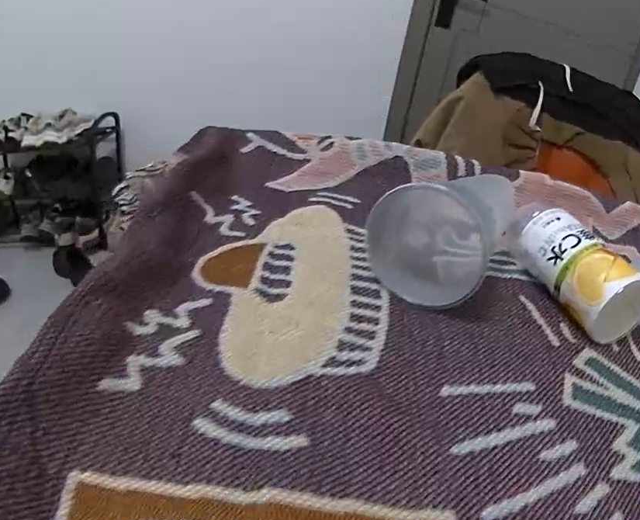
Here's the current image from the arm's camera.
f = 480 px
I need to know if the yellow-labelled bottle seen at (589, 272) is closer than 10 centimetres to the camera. Nope.
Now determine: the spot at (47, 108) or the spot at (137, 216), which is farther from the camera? The spot at (47, 108).
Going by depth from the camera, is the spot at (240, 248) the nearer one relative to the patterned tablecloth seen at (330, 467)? Nope.
